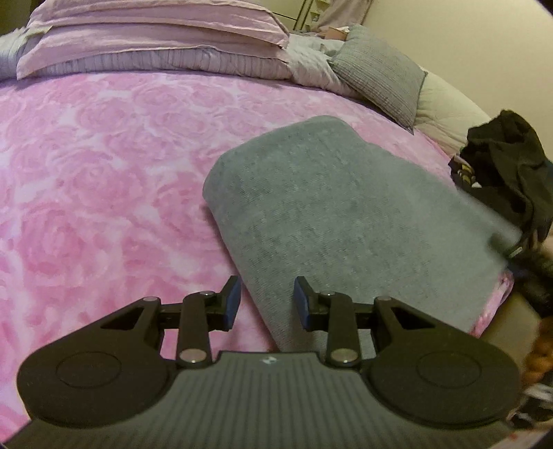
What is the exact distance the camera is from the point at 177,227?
239 mm

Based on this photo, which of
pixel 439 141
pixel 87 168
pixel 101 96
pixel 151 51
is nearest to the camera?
pixel 87 168

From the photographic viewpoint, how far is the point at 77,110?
0.350 m

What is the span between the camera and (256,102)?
1.866ft

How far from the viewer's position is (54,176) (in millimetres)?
232

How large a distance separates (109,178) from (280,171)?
8.25 inches

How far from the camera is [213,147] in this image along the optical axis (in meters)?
0.378

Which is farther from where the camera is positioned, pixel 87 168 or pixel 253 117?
pixel 253 117

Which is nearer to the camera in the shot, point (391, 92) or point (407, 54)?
point (391, 92)

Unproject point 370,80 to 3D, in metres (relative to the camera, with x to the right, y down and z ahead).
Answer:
(0.376, -0.518, 0.811)

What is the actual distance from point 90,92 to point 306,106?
0.551 meters

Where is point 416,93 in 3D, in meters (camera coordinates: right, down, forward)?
(0.630, -0.541, 0.881)

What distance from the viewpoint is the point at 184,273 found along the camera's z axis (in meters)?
0.203

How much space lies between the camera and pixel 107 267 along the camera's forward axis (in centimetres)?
17.9

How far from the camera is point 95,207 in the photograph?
22.2 centimetres

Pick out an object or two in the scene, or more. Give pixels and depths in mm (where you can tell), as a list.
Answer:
- grey cushion [376, 76]: 812 mm
- grey pants [349, 214]
- pink rose-patterned bedspread [103, 179]: 257 mm

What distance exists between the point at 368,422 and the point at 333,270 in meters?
0.129

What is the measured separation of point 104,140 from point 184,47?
0.418 m
